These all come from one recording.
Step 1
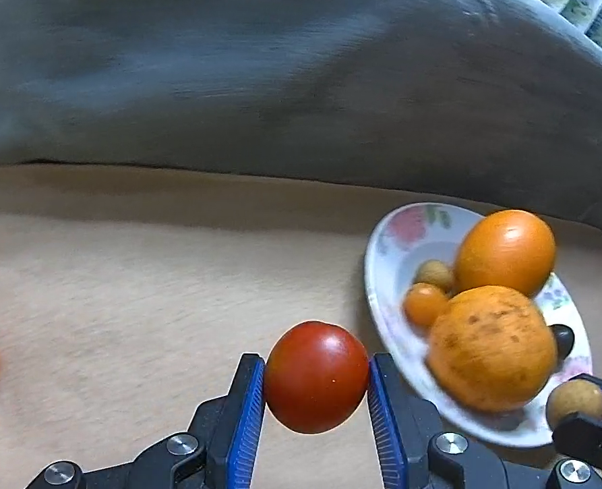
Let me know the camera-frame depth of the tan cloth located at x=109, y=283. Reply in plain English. The tan cloth located at x=109, y=283 sits about 7.7 in away.
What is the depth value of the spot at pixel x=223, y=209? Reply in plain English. Approximately 9.9 in.
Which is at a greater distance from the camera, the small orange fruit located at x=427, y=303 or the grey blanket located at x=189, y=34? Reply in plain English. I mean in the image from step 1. The small orange fruit lies farther out.
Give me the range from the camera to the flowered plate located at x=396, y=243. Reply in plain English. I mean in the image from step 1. Depth: 10.0 in.
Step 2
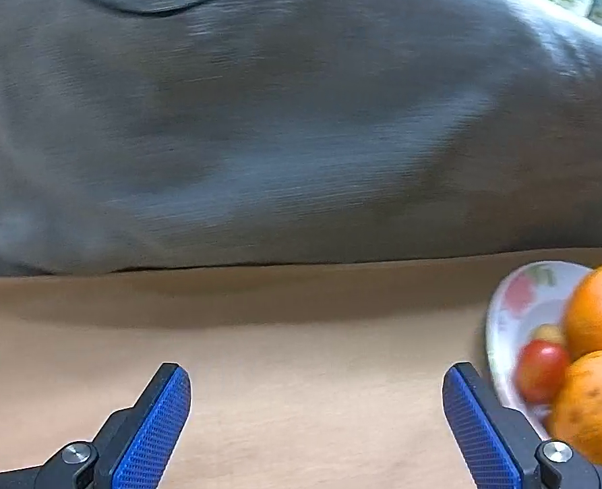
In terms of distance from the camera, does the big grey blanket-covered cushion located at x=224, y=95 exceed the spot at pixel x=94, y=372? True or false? false
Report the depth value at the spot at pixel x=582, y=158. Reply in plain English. 8.7 in, roughly.
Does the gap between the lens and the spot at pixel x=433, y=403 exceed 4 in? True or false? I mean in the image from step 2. true
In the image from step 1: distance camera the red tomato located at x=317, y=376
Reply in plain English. I'd estimate 4.1 in.
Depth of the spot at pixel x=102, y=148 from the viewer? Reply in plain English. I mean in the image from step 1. 8.2 in.
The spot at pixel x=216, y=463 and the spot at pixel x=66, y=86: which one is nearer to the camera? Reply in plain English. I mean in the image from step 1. The nearer one is the spot at pixel x=216, y=463.
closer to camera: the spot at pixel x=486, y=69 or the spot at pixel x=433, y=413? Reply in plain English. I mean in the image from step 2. The spot at pixel x=486, y=69, it seems.
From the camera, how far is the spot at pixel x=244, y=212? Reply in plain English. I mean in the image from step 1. The depth is 10.0 in.
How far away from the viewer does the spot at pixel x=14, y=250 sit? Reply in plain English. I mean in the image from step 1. Looks like 7.4 in.
